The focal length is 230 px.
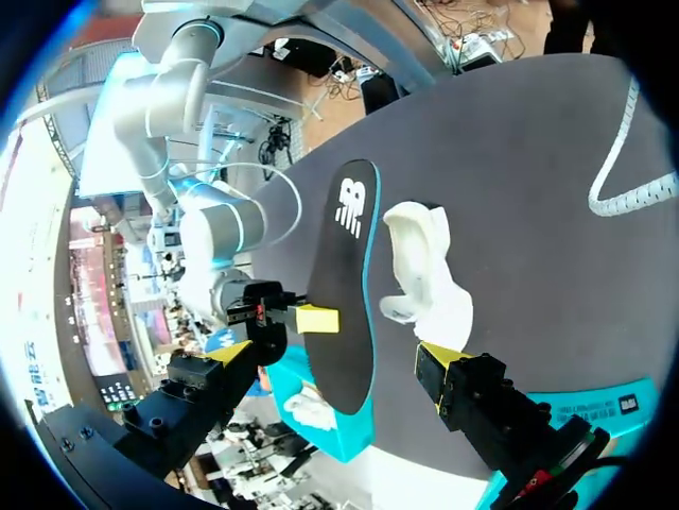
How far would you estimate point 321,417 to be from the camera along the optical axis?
593mm

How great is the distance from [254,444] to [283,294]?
221.83 inches

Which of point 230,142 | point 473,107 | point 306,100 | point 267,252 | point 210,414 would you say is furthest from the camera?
point 230,142

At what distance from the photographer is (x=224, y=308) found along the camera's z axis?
29.4 cm

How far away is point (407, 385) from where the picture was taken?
0.464m

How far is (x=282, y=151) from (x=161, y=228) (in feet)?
5.742

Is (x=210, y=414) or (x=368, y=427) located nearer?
(x=210, y=414)

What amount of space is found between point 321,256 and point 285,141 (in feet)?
7.501

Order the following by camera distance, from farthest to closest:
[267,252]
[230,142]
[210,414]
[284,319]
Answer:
[230,142], [267,252], [284,319], [210,414]

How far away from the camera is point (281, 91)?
1.553 m

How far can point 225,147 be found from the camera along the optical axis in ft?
10.215

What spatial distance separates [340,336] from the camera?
203mm

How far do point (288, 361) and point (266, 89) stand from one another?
198.2cm

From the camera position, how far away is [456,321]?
32.3 cm

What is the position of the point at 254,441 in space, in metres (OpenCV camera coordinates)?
(-1.912, 4.163, 3.651)

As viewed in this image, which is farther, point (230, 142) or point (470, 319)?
point (230, 142)

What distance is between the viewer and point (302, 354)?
2.332 ft

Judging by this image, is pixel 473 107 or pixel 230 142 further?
pixel 230 142

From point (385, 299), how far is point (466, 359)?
253 millimetres

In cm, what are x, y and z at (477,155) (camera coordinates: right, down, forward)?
(25.4, -18.9, 31.4)

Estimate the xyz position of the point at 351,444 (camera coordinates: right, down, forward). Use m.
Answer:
(0.041, 0.524, 0.481)

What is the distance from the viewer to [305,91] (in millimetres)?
1782

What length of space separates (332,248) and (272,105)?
6.612ft
